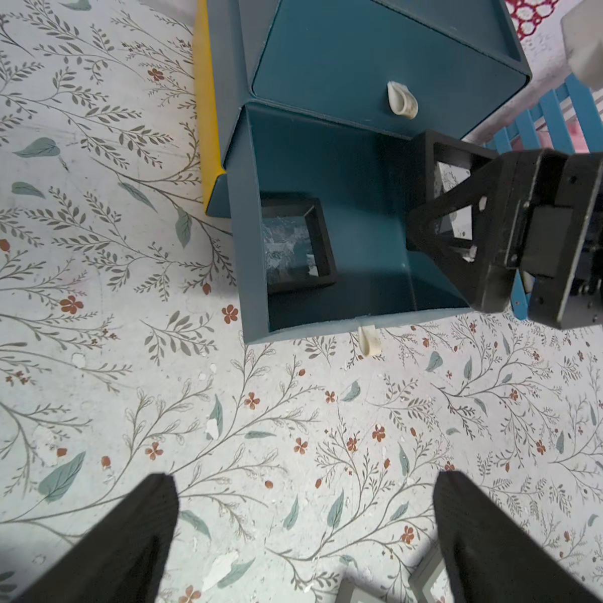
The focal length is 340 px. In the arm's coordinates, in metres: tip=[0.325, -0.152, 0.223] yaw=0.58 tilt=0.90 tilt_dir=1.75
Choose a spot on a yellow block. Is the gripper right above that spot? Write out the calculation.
Yellow block: pixel (212, 170)
Spot straight below the gripper: (197, 447)
Gap right in the image: about -0.018 m, ignoring height (the point only appears right of the landing spot because of the viewpoint)
Gap up in the image: about 0.210 m
Image right, in the arm's axes = (cos(yaw), sin(yaw)) = (cos(0.58), sin(0.58)) = (0.836, 0.548)
Image up, in the arm's axes = (-sin(yaw), cos(yaw)) = (-0.548, 0.836)
Move = gap right * image right + gap up * image up = -0.018 * (0.836, 0.548) + 0.210 * (-0.548, 0.836) = (-0.130, 0.166) m
Target = tip + move = (0.325, -0.152) + (-0.130, 0.166) = (0.195, 0.014) m
Distance to move = sqrt((-0.130)^2 + 0.166^2) = 0.211 m
Lined up (within 0.02 m)? 0.211 >= 0.02, so no
